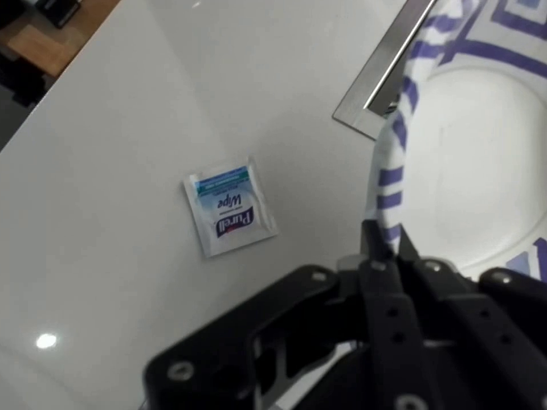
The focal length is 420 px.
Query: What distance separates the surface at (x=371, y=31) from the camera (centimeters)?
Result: About 30.9 centimeters.
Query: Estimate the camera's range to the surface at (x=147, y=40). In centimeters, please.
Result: About 33.7 centimeters.
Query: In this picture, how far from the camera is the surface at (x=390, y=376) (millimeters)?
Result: That's 74 millimeters.
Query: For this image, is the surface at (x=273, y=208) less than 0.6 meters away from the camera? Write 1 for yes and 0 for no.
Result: 1
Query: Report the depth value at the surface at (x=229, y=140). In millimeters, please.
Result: I'd estimate 306 millimeters.
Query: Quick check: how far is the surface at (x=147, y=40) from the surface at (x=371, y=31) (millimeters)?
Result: Approximately 173 millimeters.
